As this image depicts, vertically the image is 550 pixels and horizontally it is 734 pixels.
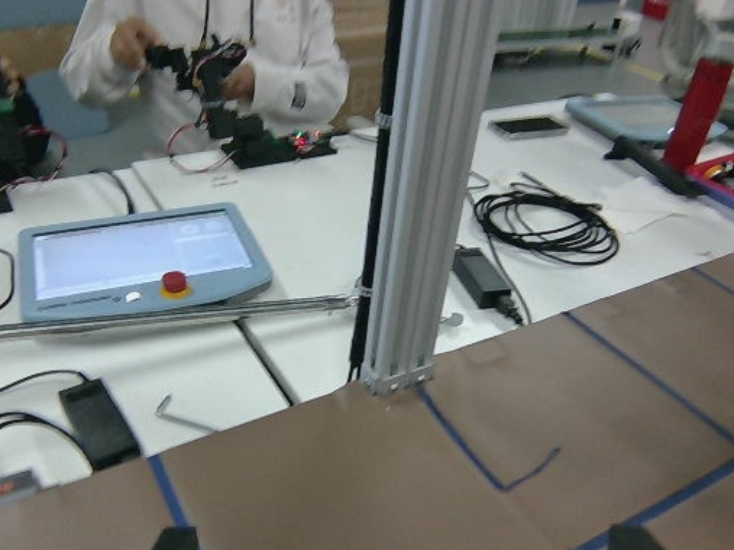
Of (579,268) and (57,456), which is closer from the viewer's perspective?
(57,456)

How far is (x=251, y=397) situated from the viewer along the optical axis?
71.5cm

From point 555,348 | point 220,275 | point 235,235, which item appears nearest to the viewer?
point 555,348

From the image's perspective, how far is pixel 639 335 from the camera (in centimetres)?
75.7

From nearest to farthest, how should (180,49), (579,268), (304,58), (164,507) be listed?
(164,507) < (579,268) < (180,49) < (304,58)

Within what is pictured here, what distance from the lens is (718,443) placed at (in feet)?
2.07

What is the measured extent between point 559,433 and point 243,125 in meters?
0.77

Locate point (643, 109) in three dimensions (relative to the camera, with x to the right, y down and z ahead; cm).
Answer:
(62.1, -37.2, 153.2)

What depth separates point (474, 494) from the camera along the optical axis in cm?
55.4

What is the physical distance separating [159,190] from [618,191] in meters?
0.81

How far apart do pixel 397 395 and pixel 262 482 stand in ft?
0.52

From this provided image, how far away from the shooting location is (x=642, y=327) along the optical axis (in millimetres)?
771

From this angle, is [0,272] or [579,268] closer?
[0,272]

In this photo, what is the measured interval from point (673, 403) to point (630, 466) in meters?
0.11

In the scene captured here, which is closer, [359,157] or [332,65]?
[359,157]

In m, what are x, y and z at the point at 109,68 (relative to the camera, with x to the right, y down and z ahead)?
(-0.500, -0.400, 1.310)

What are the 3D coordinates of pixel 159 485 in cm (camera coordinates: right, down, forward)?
(-16.5, 16.8, 52.7)

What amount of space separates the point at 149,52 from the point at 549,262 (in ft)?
2.57

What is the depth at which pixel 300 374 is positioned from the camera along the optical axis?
753 millimetres

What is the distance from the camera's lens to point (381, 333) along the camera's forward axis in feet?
1.92

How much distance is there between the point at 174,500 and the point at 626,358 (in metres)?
0.48

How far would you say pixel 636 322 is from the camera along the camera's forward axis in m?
0.78

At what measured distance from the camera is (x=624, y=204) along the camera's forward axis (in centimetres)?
119.3
